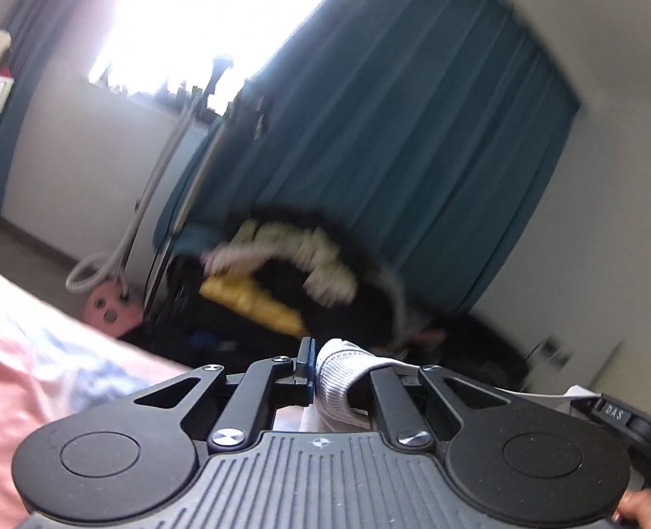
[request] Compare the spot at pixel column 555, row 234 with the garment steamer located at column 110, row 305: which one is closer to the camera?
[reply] The garment steamer located at column 110, row 305.
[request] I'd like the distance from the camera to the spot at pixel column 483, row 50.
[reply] 121.2 centimetres.
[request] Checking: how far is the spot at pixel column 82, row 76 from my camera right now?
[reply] 91.4 centimetres.
